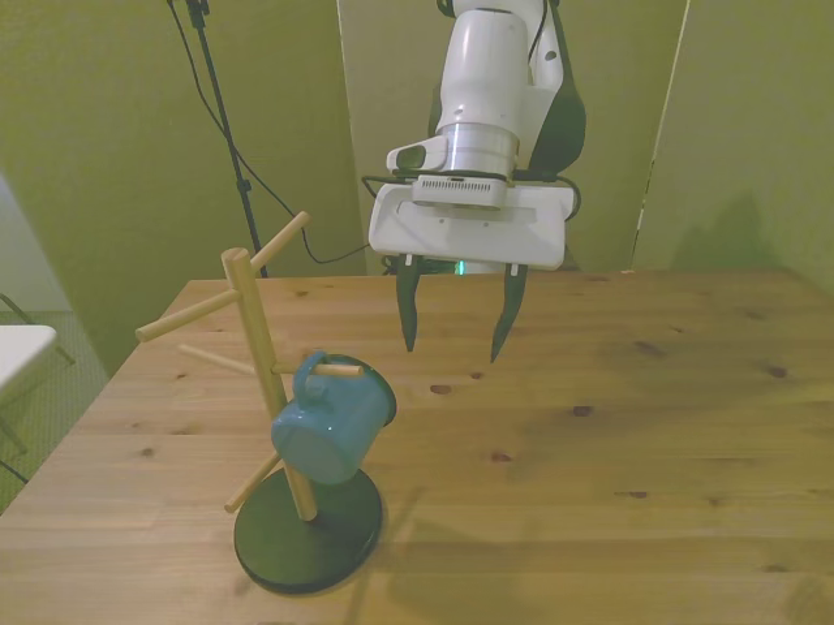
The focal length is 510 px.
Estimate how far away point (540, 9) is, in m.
0.645
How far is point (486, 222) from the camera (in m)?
0.504
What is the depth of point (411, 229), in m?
0.523
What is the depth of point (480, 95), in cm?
48.9
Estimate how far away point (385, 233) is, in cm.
53.0
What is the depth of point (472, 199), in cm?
51.1
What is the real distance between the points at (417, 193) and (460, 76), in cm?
11.8
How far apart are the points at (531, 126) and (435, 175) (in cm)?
13.5
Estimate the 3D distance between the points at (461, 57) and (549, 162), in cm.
16.2
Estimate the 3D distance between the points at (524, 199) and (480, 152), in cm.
6.2
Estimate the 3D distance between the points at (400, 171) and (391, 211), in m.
0.041
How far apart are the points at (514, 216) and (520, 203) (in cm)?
1.5
